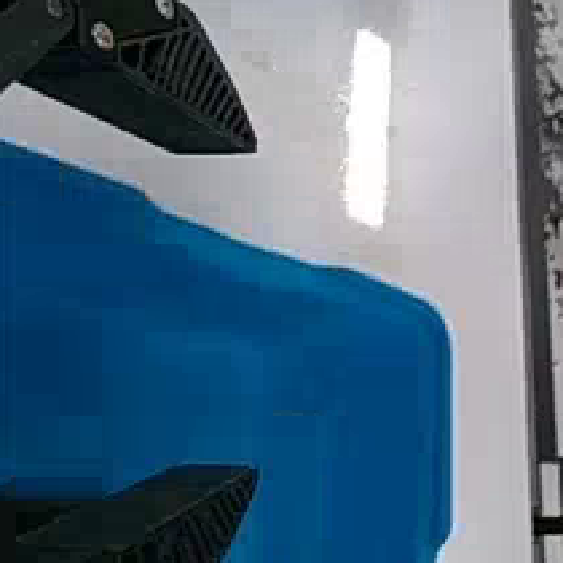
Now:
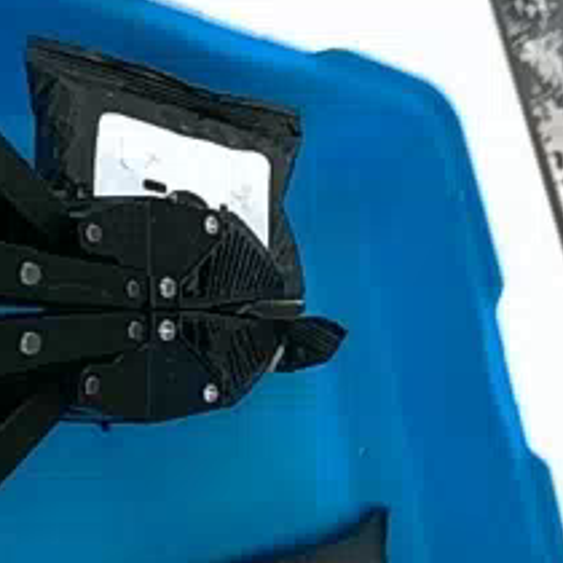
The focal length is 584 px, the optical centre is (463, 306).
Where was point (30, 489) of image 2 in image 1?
out of view
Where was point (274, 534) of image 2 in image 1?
out of view
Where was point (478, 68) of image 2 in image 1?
[489, 247]
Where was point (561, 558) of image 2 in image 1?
out of view
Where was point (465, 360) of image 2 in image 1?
out of view
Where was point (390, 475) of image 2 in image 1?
out of view
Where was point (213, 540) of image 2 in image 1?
out of view
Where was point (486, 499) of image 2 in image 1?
out of view
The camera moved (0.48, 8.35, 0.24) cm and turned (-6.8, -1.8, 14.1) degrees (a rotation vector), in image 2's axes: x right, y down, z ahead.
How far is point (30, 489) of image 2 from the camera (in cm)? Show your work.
Match in image 1: out of view, so can't triangulate
Estimated depth ≈ 19.7 cm
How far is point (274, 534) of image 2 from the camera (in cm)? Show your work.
Match in image 1: out of view, so can't triangulate
Estimated depth ≈ 24.7 cm
